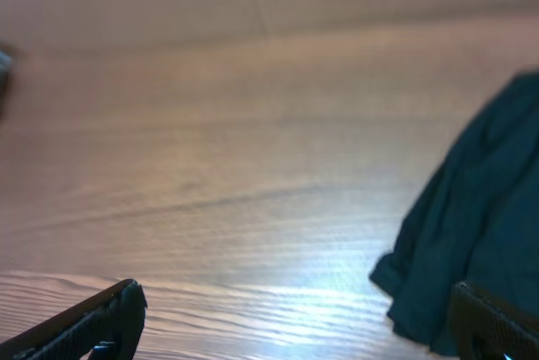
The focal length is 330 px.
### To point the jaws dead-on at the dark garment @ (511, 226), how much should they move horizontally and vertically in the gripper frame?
It's 8.0 inches right and 3.8 inches down.

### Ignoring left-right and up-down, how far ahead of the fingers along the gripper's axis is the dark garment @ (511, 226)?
7.4 inches along the approach axis.

